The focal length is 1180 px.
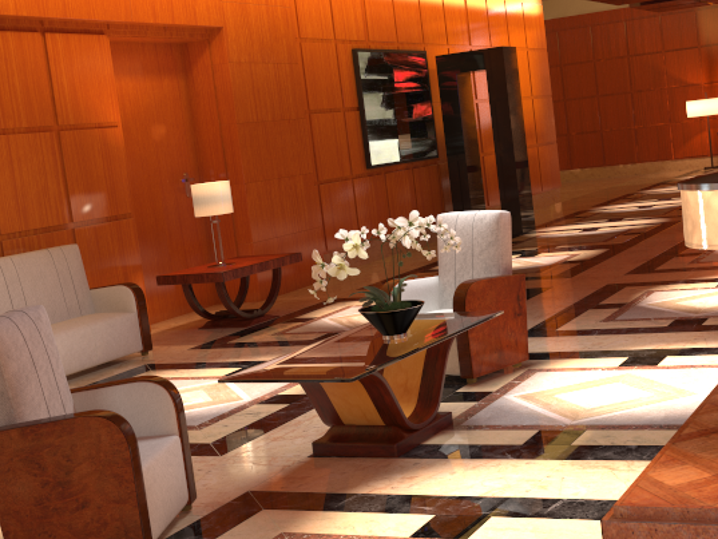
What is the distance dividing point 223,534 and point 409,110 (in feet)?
36.7

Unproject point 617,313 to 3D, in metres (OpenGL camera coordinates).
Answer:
(1.91, -0.33, -8.64)

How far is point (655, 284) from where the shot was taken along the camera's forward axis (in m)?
9.83

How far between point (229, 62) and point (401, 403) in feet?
21.5

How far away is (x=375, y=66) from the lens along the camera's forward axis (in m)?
14.7

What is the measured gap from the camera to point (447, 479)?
5.08m

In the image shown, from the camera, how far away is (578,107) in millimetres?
26968

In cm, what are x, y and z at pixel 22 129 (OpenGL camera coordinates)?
(-264, 111, -956)

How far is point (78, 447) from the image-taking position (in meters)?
4.45

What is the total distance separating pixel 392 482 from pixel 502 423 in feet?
3.13

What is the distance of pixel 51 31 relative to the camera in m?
9.90

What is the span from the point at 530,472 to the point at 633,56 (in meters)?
22.6

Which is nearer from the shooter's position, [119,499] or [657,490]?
[657,490]

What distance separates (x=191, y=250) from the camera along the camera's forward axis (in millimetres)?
11940

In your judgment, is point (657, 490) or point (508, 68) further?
point (508, 68)

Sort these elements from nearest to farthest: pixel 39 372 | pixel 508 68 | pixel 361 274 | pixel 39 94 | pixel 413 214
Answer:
pixel 39 372, pixel 413 214, pixel 39 94, pixel 361 274, pixel 508 68

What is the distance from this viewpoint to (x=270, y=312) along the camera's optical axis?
438 inches

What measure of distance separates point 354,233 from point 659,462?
10.7 ft

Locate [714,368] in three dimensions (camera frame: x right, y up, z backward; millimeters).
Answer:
(1979, -552, -6471)

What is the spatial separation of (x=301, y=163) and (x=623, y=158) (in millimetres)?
15363

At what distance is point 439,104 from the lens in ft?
54.0

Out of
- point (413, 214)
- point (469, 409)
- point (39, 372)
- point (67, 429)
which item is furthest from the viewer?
point (469, 409)

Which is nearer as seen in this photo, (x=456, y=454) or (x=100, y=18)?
(x=456, y=454)
